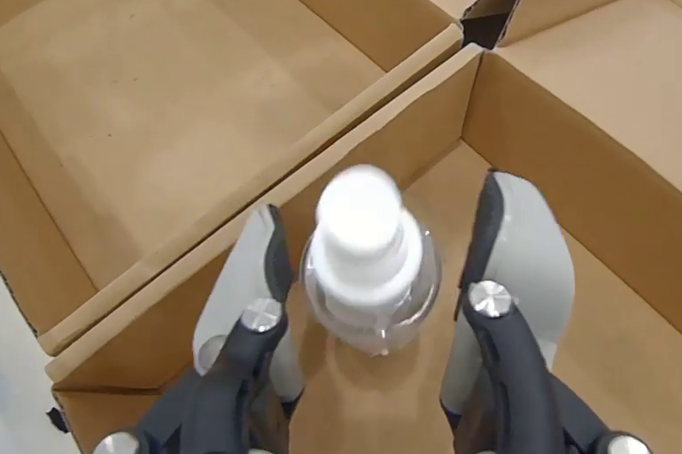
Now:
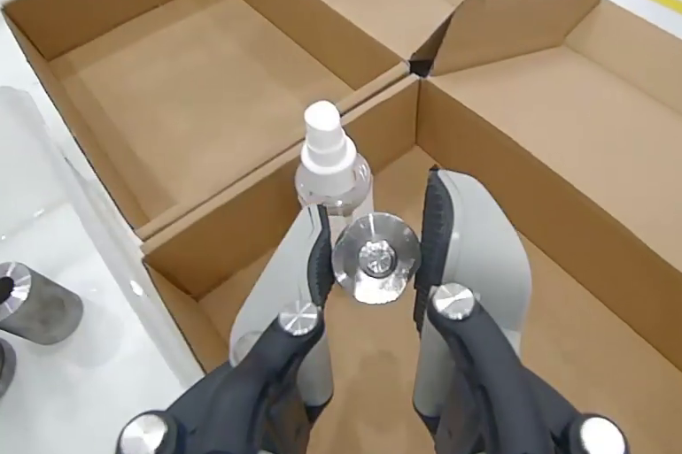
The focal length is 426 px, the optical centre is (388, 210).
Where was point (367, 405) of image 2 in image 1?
out of view
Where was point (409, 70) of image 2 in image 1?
[464, 36]
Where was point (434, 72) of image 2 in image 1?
[504, 40]
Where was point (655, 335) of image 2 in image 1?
out of view
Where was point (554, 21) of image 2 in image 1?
out of view
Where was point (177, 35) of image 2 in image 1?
out of view
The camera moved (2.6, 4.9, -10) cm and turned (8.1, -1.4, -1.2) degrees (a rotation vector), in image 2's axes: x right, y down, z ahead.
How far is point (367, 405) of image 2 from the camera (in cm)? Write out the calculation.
In image 1: out of view, so can't triangulate
Estimated depth ≈ 25.2 cm
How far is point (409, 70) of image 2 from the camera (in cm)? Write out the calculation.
In image 1: (464, 36)
Lens distortion: small
Without the rotation = (464, 36) rotated by (-8.1, 1.4, 1.2) degrees = (474, 104)
Parallax in x = 474 - 409 = 65 px
Pixels from centre = 474 - 388 = 86 px
Depth = (focal length × move right - pixels from centre × move ahead) / parallax = (426 × 2.6 - 86 × (-10)) / 65 = (1107.6 - (-860)) / 65 = 1967.6 / 65 = 30.3 cm
